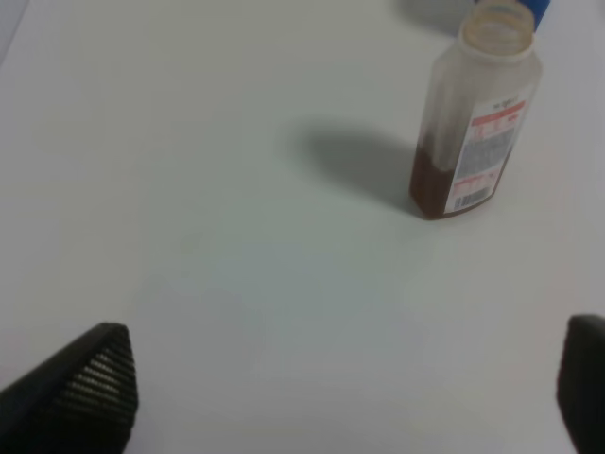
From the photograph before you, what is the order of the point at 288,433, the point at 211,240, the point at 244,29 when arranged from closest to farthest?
the point at 288,433, the point at 211,240, the point at 244,29

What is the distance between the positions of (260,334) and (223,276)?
0.159ft

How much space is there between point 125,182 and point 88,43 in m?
0.185

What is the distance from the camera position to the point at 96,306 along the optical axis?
0.353m

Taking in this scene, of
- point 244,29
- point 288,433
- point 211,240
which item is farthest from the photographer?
point 244,29

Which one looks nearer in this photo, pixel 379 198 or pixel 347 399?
pixel 347 399

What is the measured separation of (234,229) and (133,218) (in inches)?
2.80

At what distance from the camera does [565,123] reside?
17.74 inches

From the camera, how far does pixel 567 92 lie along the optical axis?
474 millimetres

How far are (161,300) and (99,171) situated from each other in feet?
0.420

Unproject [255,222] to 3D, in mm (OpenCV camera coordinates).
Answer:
(-31, -1, 393)

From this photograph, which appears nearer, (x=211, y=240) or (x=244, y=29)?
(x=211, y=240)

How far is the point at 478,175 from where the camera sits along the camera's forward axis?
36.5 cm

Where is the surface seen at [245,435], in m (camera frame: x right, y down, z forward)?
(-0.029, 0.110, 0.302)

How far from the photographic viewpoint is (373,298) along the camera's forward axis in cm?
35.4

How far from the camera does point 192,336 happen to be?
33.9 centimetres

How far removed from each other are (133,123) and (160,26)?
134mm

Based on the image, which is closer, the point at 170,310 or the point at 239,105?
the point at 170,310

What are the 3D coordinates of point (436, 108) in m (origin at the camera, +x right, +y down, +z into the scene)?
(0.079, -0.068, 0.339)

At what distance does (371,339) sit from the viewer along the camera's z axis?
336 mm

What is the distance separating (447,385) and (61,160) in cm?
31.6

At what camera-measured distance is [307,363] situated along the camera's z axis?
327 mm

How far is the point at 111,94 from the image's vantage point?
0.484 meters
